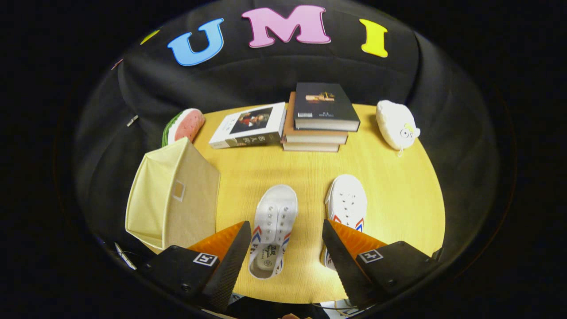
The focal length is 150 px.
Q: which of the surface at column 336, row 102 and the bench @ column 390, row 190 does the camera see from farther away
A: The surface at column 336, row 102.
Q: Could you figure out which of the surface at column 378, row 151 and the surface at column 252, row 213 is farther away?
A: The surface at column 378, row 151.
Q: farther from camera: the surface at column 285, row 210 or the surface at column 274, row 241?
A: The surface at column 285, row 210.
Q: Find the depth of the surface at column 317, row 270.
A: Approx. 23.3 centimetres.
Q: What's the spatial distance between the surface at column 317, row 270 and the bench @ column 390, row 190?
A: Approx. 29.3 centimetres.
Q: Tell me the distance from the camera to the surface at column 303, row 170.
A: Approx. 40.2 centimetres.
